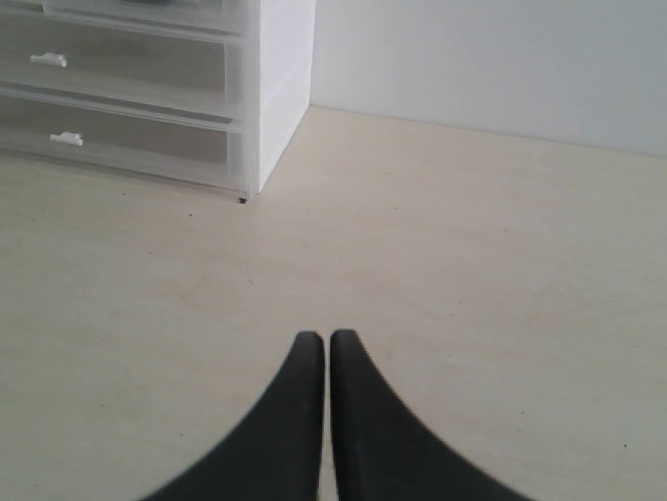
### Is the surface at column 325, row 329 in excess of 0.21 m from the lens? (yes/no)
Yes.

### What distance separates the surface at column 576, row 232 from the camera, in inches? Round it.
20

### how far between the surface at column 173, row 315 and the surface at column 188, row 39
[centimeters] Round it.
22

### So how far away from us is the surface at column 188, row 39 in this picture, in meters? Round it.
0.41

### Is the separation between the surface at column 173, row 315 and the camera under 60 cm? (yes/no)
Yes.

